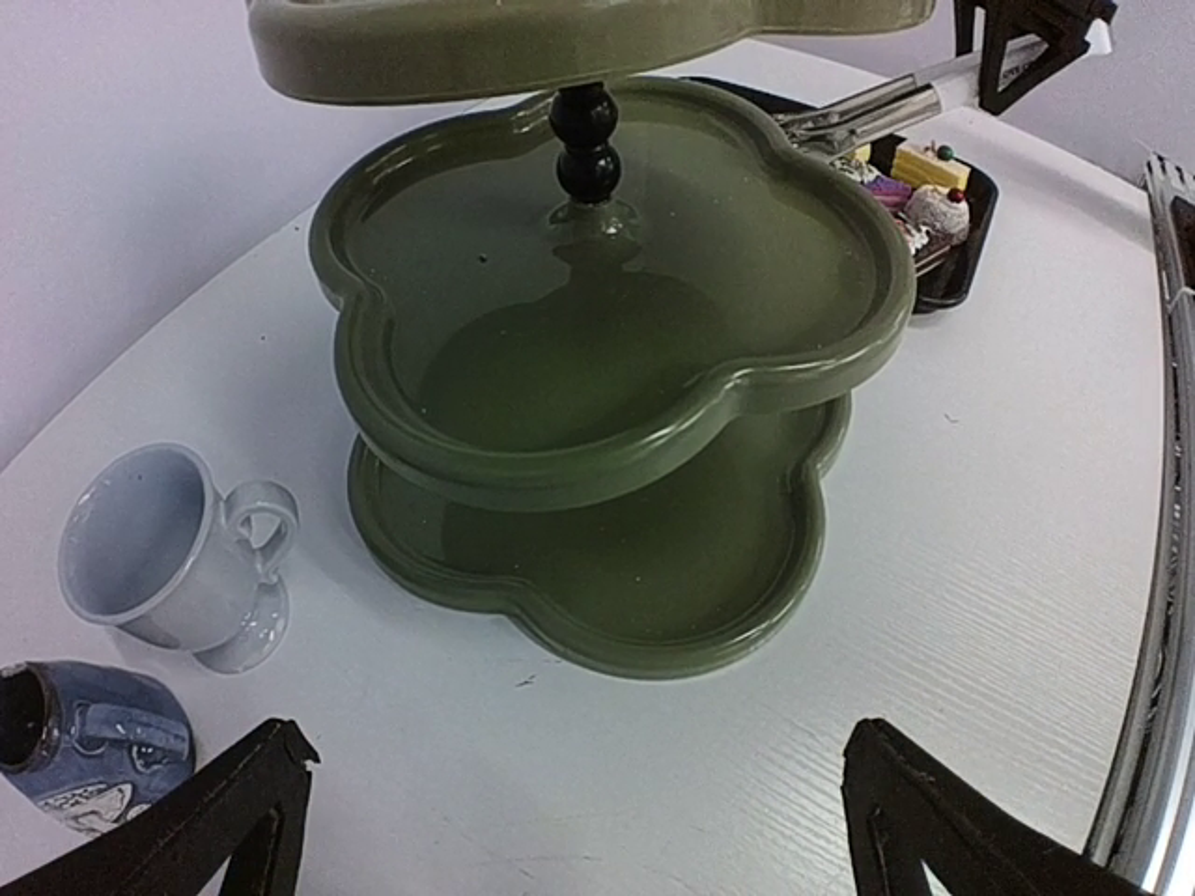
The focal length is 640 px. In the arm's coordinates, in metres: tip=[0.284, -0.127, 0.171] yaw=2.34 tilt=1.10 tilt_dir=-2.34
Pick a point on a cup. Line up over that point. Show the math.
Cup: pixel (159, 560)
Going straight down, the gripper lands at: (614, 821)
Offset right in the image ≈ -0.218 m
Offset up in the image ≈ 0.098 m
Image right, in the arm's axes = (cos(yaw), sin(yaw)) = (cos(2.34), sin(2.34)) = (-0.696, 0.718)
Image up, in the arm's axes = (-sin(yaw), cos(yaw)) = (-0.718, -0.696)
Move = offset right * image right + offset up * image up = -0.218 * (-0.696, 0.718) + 0.098 * (-0.718, -0.696) = (0.081, -0.225) m
Goal = tip + move = (0.284, -0.127) + (0.081, -0.225) = (0.365, -0.352) m
Distance to move = sqrt(0.081^2 + (-0.225)^2) = 0.239 m
Lined up already (within 0.02 m)? 0.239 >= 0.02, so no
